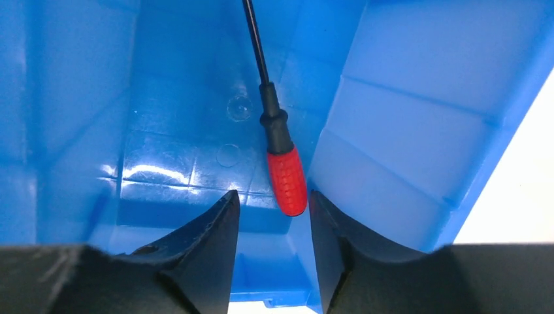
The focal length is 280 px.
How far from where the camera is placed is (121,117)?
15.4 cm

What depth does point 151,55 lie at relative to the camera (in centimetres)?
15.1

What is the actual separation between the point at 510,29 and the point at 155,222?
0.209m

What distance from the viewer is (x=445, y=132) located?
0.123m

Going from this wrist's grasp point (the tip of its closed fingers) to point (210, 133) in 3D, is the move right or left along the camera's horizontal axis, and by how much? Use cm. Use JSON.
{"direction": "left", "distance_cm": 4.1}

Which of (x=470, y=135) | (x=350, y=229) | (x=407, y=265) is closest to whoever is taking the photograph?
(x=407, y=265)

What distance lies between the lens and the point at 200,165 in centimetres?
18.5

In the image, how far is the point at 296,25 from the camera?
172 mm

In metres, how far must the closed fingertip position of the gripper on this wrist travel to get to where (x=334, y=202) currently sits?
0.057

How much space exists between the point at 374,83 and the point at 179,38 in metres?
0.113

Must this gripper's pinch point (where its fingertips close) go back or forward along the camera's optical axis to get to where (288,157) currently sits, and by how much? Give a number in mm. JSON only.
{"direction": "forward", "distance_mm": 31}

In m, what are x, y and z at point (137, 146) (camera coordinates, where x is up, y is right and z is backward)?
(0.008, -0.083, -0.167)

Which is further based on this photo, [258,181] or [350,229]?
[258,181]

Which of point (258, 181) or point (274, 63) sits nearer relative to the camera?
point (274, 63)

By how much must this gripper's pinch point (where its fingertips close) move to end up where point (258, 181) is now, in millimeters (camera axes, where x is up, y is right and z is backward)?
(2, -12, -55)

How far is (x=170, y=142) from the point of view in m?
0.173

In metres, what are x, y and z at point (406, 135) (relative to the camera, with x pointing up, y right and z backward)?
(0.012, 0.065, -0.141)

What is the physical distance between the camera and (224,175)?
194mm

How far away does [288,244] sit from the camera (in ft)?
0.743

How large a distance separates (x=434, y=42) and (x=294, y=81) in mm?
82

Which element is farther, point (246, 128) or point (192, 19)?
point (246, 128)

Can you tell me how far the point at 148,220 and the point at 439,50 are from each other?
19.4 cm

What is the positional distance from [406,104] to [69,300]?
0.150m

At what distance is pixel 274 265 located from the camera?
205mm

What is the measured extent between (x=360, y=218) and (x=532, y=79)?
0.328 ft

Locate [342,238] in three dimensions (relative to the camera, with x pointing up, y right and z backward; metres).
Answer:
(-0.023, 0.019, -0.081)

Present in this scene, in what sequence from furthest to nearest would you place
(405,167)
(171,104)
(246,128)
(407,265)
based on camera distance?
(246,128) → (171,104) → (405,167) → (407,265)
